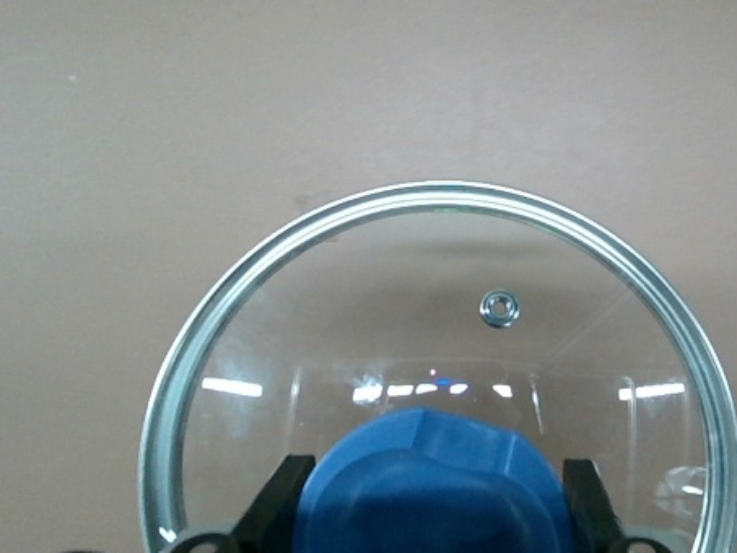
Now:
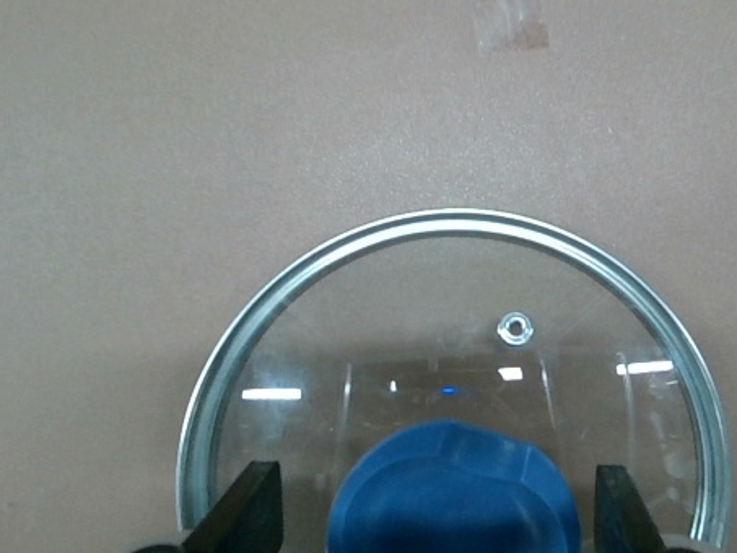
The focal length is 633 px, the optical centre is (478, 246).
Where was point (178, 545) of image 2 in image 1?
on the gripper
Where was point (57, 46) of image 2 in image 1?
[62, 225]
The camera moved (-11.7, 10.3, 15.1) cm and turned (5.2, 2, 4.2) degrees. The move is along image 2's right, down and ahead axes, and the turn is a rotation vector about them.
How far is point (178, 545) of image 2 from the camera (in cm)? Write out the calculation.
Same point in image 1: it moves with the camera, so can't triangulate
Depth ≈ 11.4 cm
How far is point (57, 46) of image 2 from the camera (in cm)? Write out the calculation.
Same point in image 1: (62, 225)
Lens distortion: small
With the camera's turn undone = (62, 225) rotated by (-5.2, -2, -4.2) degrees = (30, 315)
Disparity in y = 315 − 46 = 269 px
Pixels from centre = 315 − 246 = 69 px
Depth = (focal length × move down − pixels from centre × move ahead) / disparity = (633 × 10.3 − 69 × 15.1) / 269 = (6519.9 − 1041.9) / 269 = 5478 / 269 = 20.4 cm
